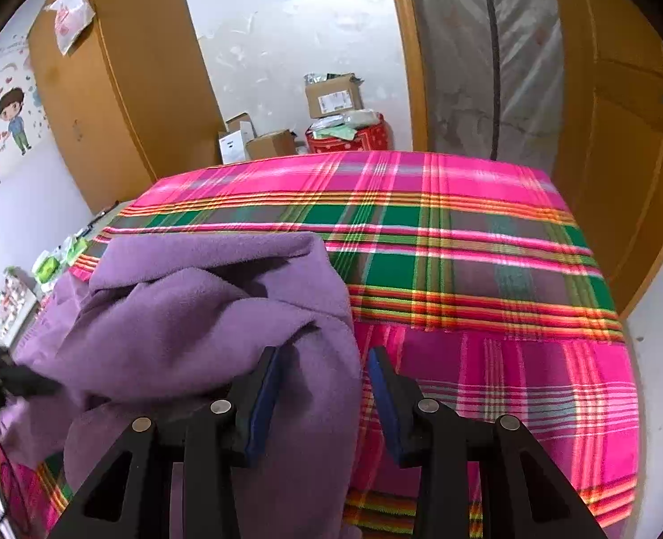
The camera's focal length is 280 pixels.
What's the distance from my viewpoint to pixel (241, 116)? 1.199 m
In this picture, how far from the camera is the red basket at (352, 135)? It may not be in the frame, in which case answer 'NOT_FOUND'. 0.892 m
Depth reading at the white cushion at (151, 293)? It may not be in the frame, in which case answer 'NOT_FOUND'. NOT_FOUND
how far away is the plaid cloth at (463, 242) from the camera in this shot
It may not be in the frame, in which case answer 'NOT_FOUND'. 0.213 m
Between pixel (206, 87) and pixel (426, 229), which is nearer the lens? Pixel (426, 229)
